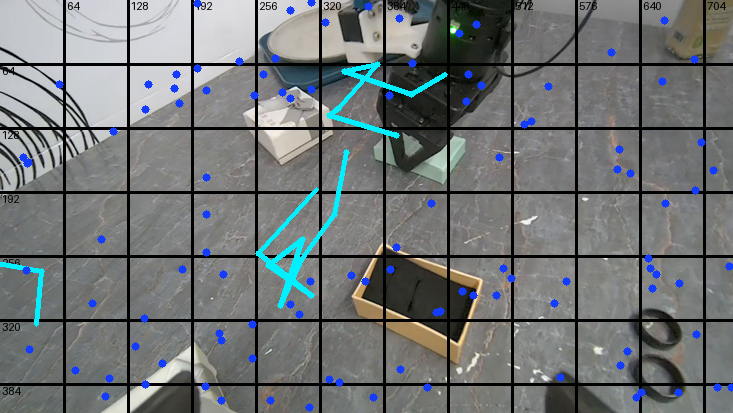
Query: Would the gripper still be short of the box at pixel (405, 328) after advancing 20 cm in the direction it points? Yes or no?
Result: no
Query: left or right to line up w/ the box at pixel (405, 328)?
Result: right
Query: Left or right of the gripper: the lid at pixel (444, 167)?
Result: right
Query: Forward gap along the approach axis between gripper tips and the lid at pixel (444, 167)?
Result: approximately 24.8 cm
